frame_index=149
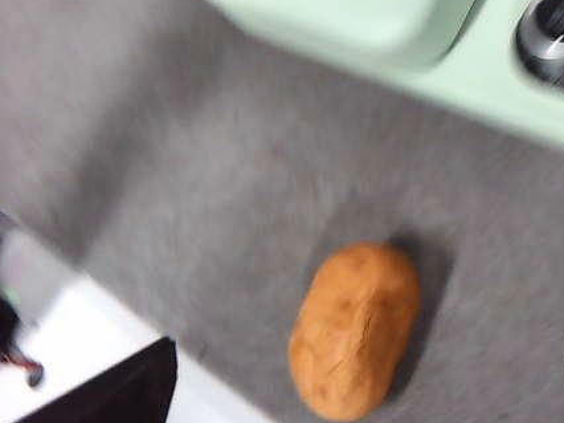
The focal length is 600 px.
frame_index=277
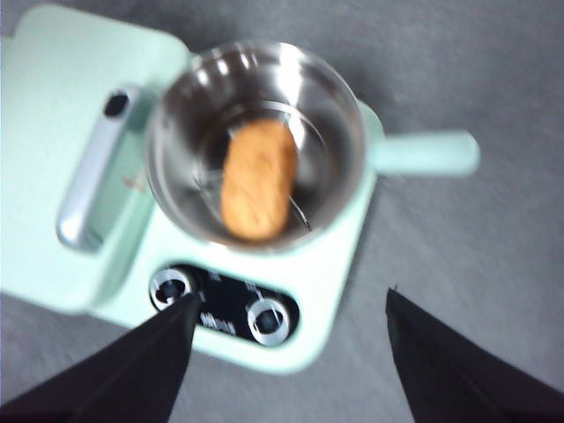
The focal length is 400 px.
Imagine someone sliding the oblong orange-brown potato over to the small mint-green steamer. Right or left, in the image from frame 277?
left
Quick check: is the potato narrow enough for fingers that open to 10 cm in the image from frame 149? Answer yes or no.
yes
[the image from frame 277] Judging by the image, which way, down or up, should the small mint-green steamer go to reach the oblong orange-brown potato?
down
